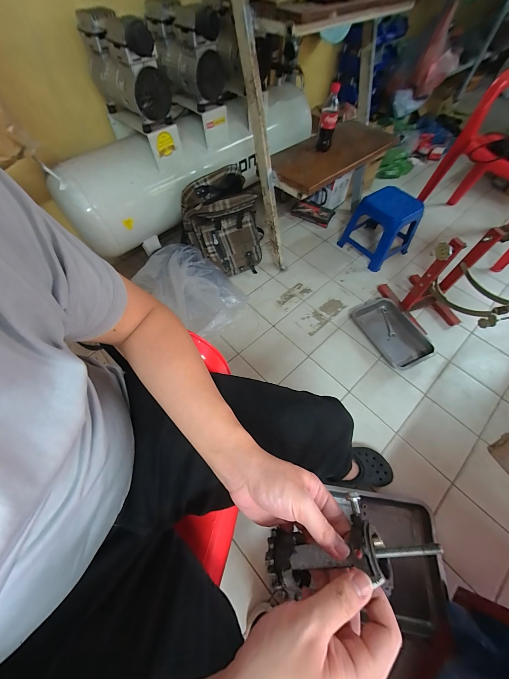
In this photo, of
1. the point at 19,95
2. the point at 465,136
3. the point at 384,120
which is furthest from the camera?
the point at 384,120

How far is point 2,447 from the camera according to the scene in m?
0.160

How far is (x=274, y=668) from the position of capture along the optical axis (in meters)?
0.158

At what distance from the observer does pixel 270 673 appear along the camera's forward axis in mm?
157

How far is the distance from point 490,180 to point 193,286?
170.8 centimetres

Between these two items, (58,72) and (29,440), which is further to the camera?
(58,72)

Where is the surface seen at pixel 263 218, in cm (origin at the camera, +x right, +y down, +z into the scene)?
(4.9, -64.5, 134.4)

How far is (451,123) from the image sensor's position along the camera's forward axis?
1559mm

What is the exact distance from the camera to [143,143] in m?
0.838

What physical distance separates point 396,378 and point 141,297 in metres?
0.927

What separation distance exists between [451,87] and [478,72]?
31.7 cm

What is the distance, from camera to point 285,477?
240 mm

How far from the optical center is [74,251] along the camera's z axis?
0.221 m

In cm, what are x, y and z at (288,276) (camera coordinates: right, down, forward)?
(16.3, -29.7, 119.3)

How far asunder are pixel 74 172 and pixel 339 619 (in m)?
1.122

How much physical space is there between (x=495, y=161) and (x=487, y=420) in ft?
3.073

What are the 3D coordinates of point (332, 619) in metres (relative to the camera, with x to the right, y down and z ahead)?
(0.054, 0.194, 0.174)

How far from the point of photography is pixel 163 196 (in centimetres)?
95.5

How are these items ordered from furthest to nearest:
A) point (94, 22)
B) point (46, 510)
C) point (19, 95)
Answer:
point (19, 95)
point (94, 22)
point (46, 510)

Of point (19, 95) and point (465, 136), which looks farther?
point (465, 136)

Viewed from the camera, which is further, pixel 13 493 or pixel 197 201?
pixel 197 201

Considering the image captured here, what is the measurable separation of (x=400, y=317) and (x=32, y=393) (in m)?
1.154

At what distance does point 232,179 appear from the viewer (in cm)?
98.7
